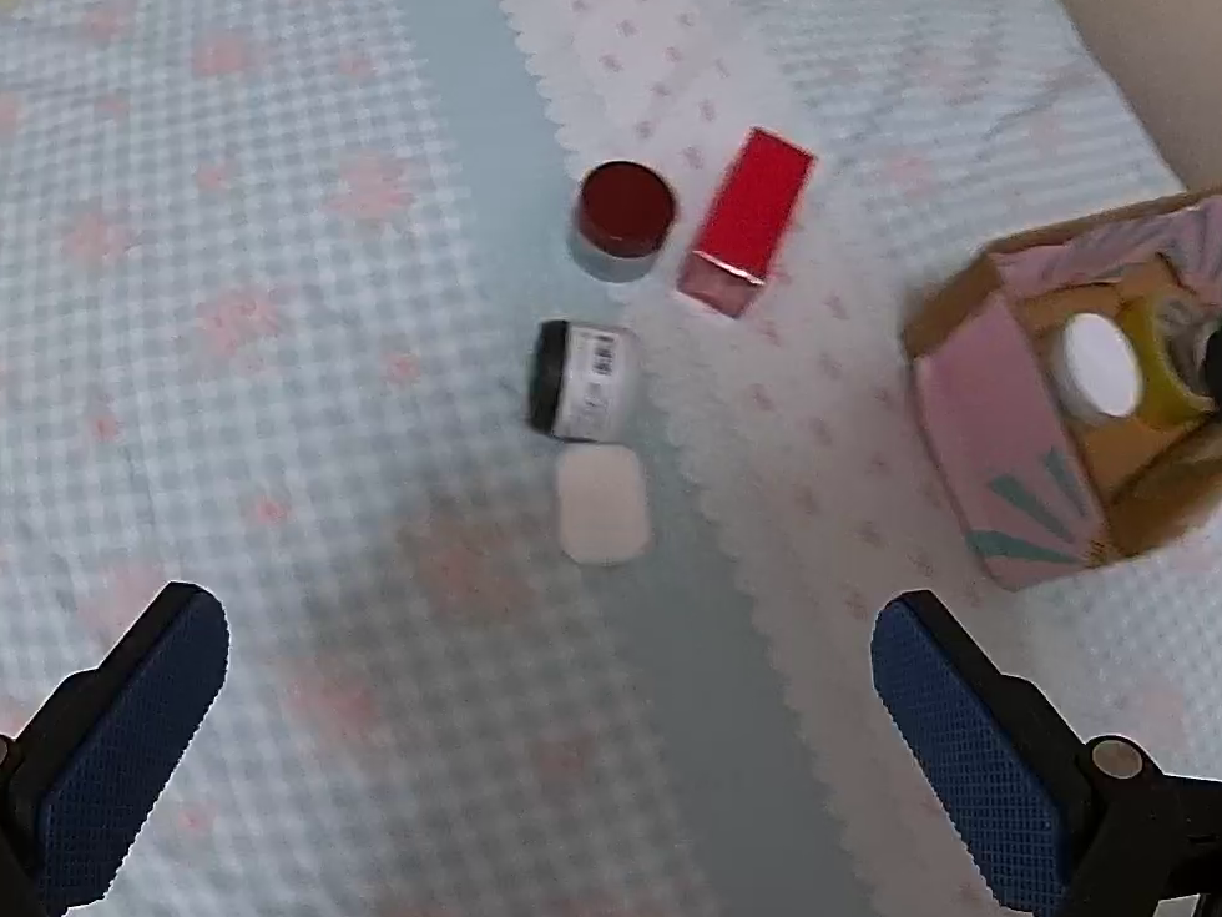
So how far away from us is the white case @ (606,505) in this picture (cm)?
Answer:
Roughly 35.4 cm from the viewpoint.
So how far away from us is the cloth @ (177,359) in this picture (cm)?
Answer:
Roughly 35.3 cm from the viewpoint.
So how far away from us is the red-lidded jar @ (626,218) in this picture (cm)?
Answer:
Roughly 38.7 cm from the viewpoint.
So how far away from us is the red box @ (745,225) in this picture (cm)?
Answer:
Roughly 39.3 cm from the viewpoint.
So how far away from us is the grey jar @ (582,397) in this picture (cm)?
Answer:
Roughly 34.5 cm from the viewpoint.
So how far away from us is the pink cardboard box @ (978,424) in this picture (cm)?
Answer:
Roughly 35.9 cm from the viewpoint.
